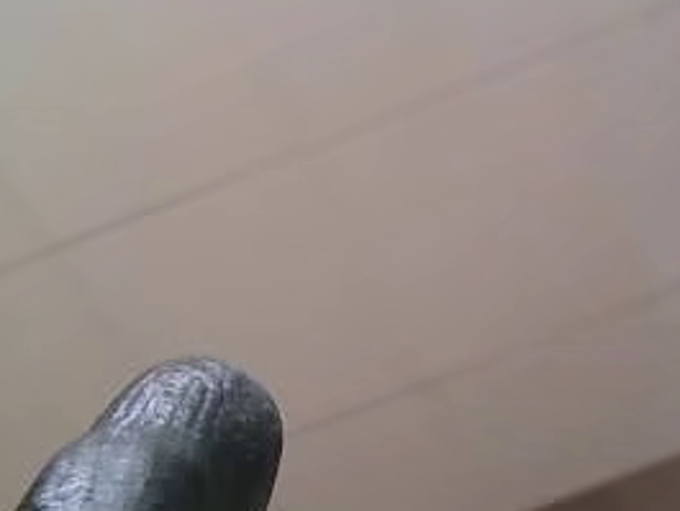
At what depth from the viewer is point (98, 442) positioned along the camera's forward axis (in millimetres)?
81

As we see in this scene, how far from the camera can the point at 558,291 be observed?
0.819m

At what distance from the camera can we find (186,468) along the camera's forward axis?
80mm

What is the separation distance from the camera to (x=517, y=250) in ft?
2.594

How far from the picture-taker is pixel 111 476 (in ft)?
0.245

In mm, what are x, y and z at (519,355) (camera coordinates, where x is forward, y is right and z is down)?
(851, 148, 84)

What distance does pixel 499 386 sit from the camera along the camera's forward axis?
0.869 metres

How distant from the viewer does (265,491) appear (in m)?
0.105

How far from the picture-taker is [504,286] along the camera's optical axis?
31.80 inches

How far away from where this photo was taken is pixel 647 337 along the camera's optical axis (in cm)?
86.3
